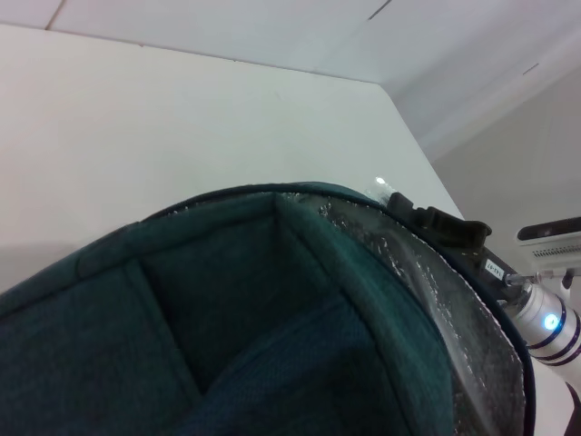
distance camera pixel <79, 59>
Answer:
461 mm
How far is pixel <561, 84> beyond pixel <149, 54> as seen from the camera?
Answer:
1044 mm
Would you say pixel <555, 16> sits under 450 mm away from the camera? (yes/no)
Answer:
no
